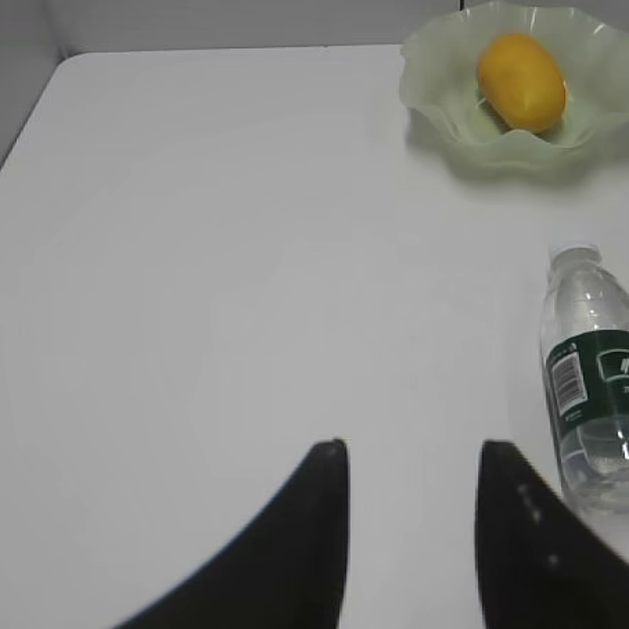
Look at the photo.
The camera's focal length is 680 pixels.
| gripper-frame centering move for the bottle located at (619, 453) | Right: 4.2 inches and down: 4.4 inches |
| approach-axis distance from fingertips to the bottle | 7.6 inches |
